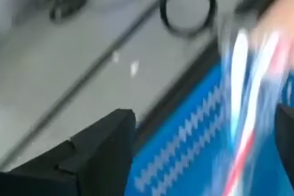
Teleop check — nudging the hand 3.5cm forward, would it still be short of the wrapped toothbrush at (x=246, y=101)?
yep
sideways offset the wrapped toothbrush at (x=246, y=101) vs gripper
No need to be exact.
4cm right
